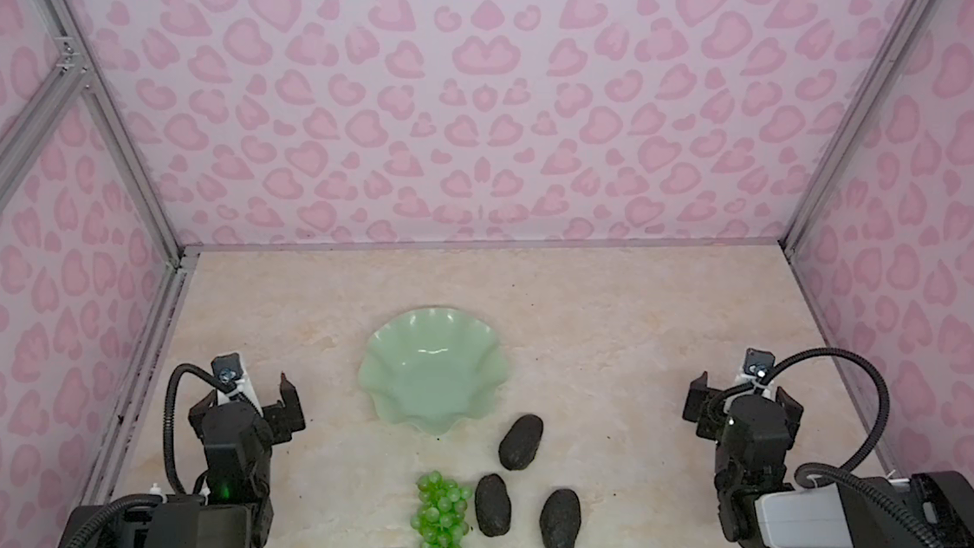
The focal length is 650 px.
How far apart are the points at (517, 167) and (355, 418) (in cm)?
51.1
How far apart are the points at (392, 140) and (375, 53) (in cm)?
15.4
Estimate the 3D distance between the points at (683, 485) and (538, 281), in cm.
42.9
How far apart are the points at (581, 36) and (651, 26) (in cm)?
10.2
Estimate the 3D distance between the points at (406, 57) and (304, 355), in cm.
50.3
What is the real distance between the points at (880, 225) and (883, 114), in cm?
17.4
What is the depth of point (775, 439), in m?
0.703
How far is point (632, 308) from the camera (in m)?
1.145
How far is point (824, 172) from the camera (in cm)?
112.3
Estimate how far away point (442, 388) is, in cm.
103.0
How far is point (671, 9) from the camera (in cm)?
93.3
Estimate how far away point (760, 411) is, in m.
0.732
